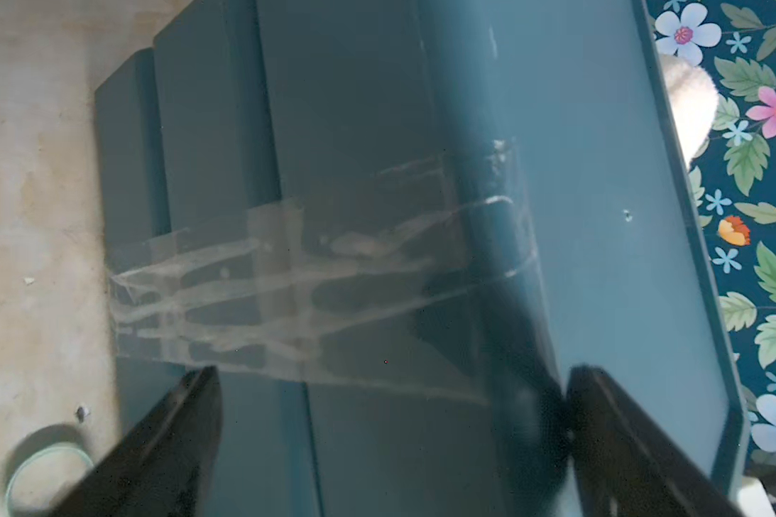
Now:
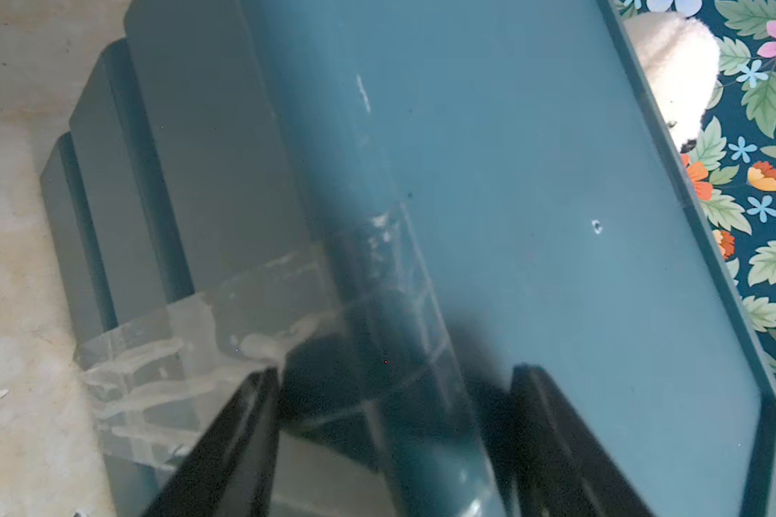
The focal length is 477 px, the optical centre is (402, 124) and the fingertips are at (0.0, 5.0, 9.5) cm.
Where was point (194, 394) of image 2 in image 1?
[261, 291]
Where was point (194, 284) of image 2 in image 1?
[282, 192]
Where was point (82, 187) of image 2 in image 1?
[155, 98]
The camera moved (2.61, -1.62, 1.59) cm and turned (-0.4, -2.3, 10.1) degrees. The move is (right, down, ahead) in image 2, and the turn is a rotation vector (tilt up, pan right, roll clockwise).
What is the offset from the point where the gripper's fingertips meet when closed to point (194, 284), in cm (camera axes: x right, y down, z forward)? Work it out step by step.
In image 1: (282, 192)
Lens distortion: small
Without the rotation = (282, 192) rotated by (0.4, 2.3, -10.1) degrees = (315, 206)
Parallax in x = 315 − 194 = 121 px
Pixels from centre = 315 − 402 = -87 px
Depth = (focal length × move right − pixels from centre × move ahead) / parallax = (477 × 2.61 − (-87) × 1.59) / 121 = (1244.97 − (-138.33)) / 121 = 1383.3 / 121 = 11.4 cm
Right of the camera ≈ -5.0 cm
Down from the camera ≈ 3.6 cm
From the fingertips = (right, down, depth) − fingertips = (-5.0, 3.6, 11.4) − (0.0, 5.0, 9.5) = (-5.0, -1.4, 1.9) cm
Between the fingers? no
